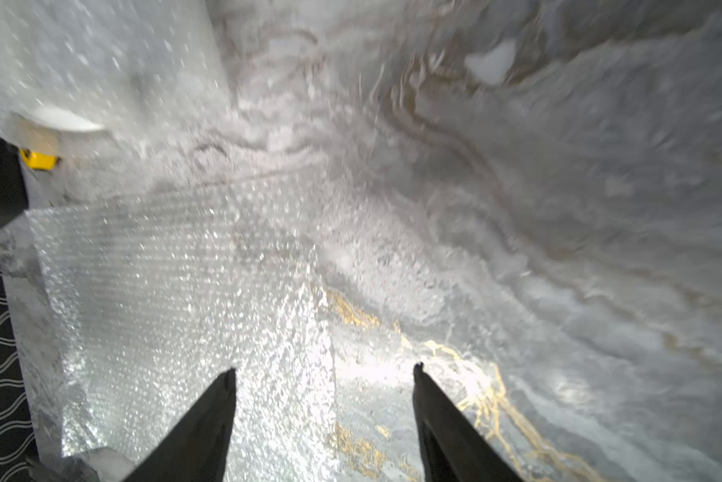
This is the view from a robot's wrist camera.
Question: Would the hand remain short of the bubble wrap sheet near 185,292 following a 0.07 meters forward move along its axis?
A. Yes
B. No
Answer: A.

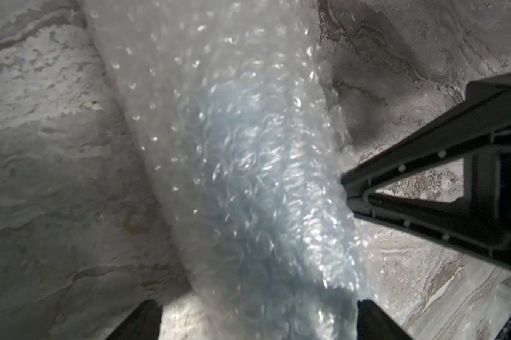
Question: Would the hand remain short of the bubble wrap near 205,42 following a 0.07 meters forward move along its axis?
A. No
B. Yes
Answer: A.

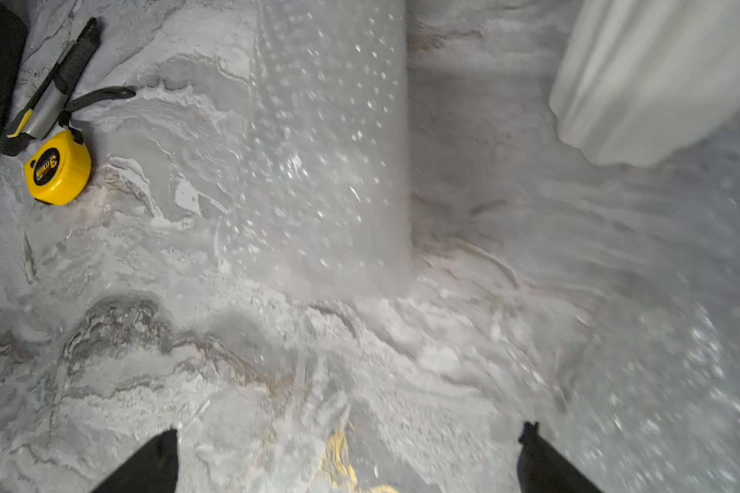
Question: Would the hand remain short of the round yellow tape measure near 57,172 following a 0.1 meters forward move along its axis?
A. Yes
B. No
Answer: A.

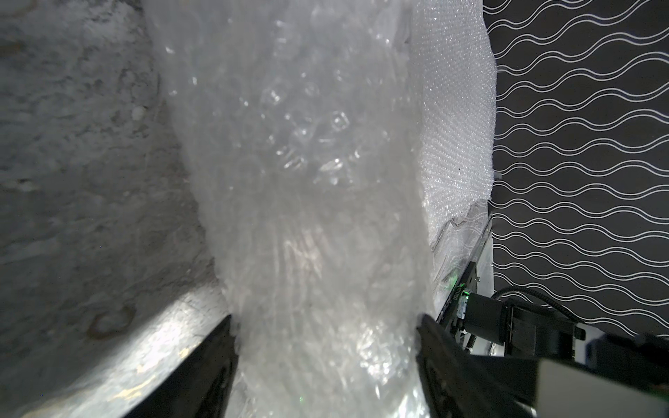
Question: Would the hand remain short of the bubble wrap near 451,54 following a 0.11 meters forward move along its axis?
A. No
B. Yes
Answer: B.

